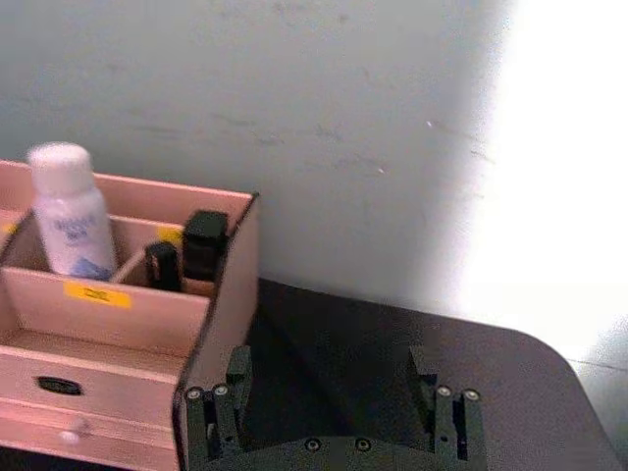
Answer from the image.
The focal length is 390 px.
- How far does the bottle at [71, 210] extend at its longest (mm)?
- The length of the bottle at [71, 210] is about 98 millimetres.
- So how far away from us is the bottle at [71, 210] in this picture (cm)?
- The bottle at [71, 210] has a depth from the camera of 25.9 centimetres.
